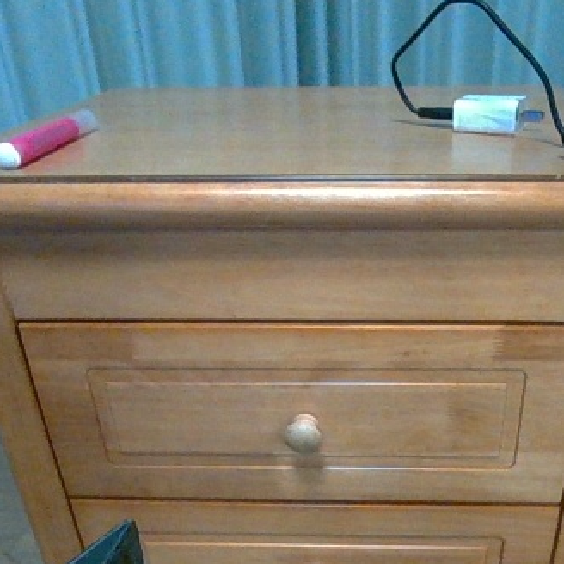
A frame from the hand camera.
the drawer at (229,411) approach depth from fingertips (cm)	32
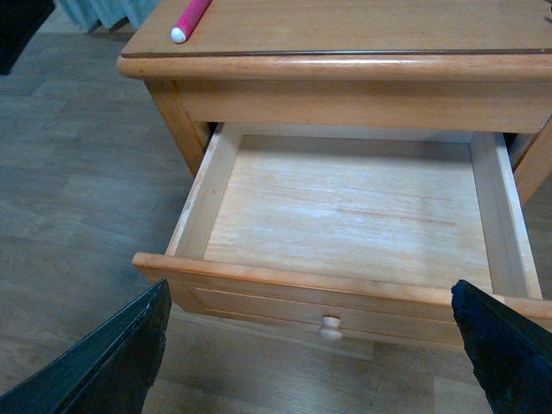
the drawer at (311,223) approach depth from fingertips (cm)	29
